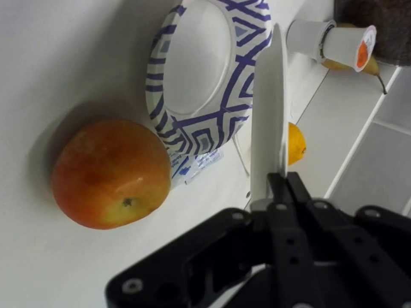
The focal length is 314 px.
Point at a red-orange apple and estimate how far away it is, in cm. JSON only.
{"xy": [111, 175], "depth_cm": 19.6}
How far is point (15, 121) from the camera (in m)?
0.188
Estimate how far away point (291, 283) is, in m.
0.077
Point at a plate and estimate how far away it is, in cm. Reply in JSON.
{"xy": [242, 85], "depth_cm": 34.0}
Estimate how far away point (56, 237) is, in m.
0.246
